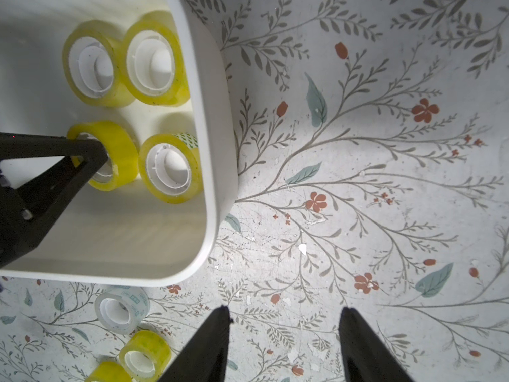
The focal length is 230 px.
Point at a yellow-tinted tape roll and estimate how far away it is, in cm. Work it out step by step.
Pixel: (146, 353)
Endpoints: (130, 374), (162, 338)
Size in pixels = sqrt((162 - 130)^2 + (374 - 338)^2) = 48 px
Real size: about 5.1 cm
Distance from the camera = focal length * real size / size in pixels = 230 * 5.1 / 48 = 24.4 cm
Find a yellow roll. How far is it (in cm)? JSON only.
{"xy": [90, 50], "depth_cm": 15.8}
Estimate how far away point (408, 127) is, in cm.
15.0
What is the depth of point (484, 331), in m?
0.179
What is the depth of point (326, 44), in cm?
14.4
